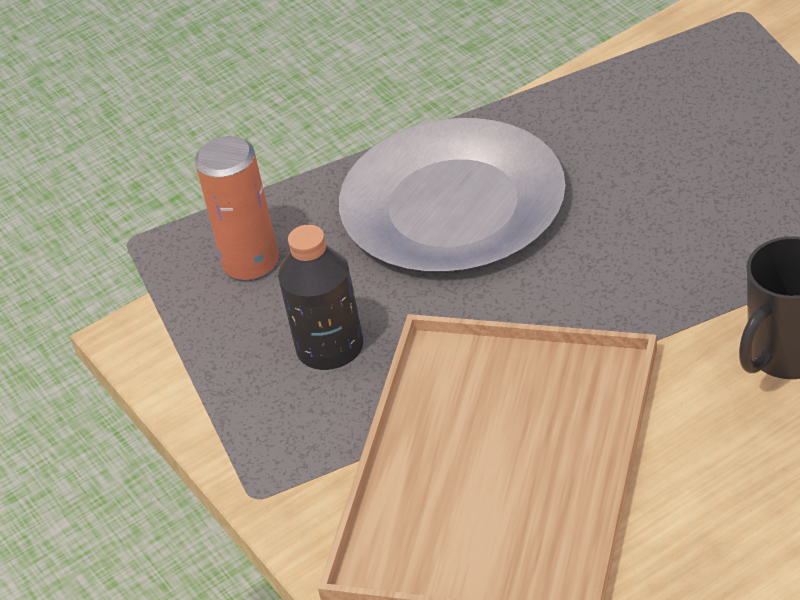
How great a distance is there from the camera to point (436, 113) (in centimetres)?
298.9

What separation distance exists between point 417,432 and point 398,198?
11.55 inches

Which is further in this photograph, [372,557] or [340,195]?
[340,195]

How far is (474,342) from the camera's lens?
69.76 inches

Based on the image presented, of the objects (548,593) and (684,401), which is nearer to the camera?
(548,593)

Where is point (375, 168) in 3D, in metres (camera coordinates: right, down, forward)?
(-0.023, -0.124, 1.937)

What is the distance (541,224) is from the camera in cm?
184.8

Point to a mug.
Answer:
(771, 311)

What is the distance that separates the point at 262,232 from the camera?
6.020 ft

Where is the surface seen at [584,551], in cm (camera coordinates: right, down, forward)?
(14.4, 19.6, 159.6)

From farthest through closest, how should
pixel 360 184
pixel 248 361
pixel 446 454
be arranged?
pixel 360 184
pixel 248 361
pixel 446 454

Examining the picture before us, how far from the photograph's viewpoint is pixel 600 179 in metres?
1.904

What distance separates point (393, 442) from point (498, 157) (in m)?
0.356

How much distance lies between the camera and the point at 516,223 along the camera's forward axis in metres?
1.864

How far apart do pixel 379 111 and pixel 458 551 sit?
4.847 ft

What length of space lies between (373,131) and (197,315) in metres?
1.172

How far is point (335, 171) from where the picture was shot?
1.961 m

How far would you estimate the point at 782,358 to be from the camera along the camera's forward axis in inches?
66.33

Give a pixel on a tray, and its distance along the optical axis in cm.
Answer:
[494, 464], 167.1 cm
